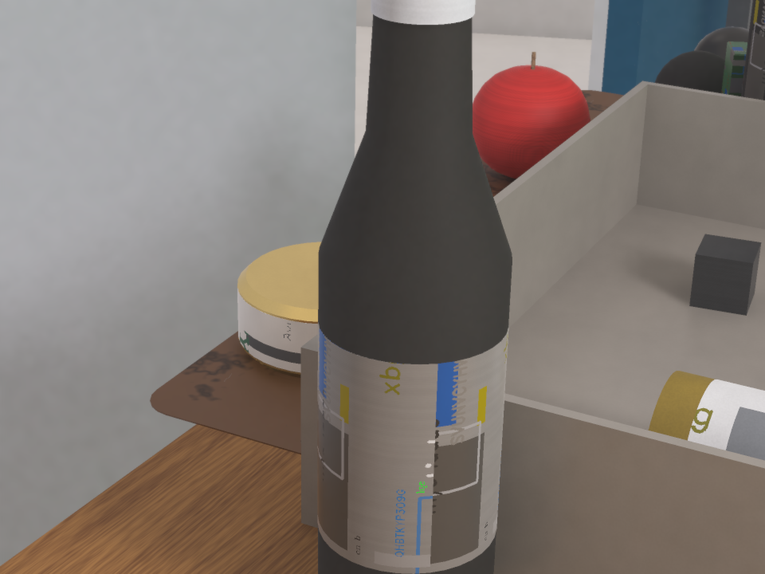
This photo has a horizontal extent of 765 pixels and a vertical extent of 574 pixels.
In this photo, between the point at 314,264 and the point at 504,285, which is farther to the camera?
the point at 314,264

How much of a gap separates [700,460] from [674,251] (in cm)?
34.3

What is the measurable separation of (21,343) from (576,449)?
581 millimetres

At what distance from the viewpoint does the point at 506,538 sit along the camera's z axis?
0.535 meters

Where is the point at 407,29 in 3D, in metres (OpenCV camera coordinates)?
(0.007, -0.072, 0.426)

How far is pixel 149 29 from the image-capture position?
1.048 meters

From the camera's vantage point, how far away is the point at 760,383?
0.681 meters

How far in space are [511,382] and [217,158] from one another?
0.532m

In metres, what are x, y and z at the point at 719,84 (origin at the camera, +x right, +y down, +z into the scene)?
(0.214, -0.128, 0.961)

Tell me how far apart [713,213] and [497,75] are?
15.3 cm

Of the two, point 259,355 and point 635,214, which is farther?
point 635,214

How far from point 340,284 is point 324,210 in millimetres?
874

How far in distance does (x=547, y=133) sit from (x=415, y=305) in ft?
1.493

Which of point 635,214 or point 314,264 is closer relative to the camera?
point 314,264

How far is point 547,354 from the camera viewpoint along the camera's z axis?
703 mm

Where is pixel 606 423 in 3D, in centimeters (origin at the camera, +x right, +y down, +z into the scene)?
(7.4, 4.5, 50.0)

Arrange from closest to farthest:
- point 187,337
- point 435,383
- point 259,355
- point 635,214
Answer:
point 435,383
point 259,355
point 635,214
point 187,337

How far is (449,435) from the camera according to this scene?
464 mm

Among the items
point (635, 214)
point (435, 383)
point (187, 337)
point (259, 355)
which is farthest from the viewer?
point (187, 337)

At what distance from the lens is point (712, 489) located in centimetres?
48.8

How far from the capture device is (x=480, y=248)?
448mm

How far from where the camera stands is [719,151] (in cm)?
84.3

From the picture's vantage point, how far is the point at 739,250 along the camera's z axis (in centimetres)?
74.7
